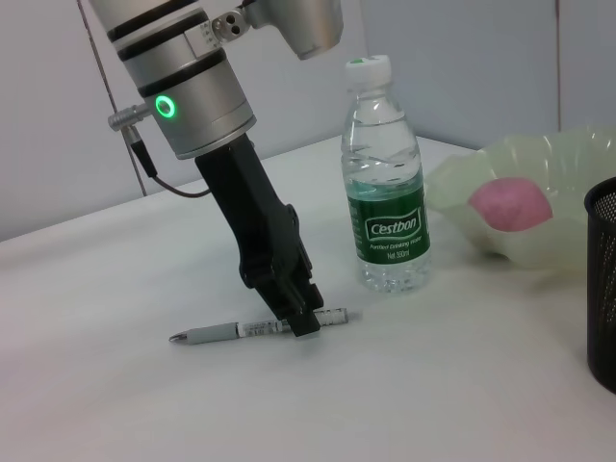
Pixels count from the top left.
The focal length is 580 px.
how far away is the point at (328, 73) from the camera in this shot
Use a full sentence.
The point at (328, 73) sits 0.909 m from the camera.

Looking at this photo, what's the depth of the pen seen at (255, 329)? Use a full sentence.
The distance between the camera and the pen seen at (255, 329) comes out to 0.445 m.

Which has the larger distance to the camera, the point at (123, 307) or the point at (428, 116)? Use a full sentence.
For the point at (123, 307) versus the point at (428, 116), the deeper object is the point at (428, 116).

From the pen seen at (255, 329), how far is the point at (328, 73)? Use a full sentence.
The Euclidean distance from the pen seen at (255, 329) to the point at (328, 73) measures 0.569 m.

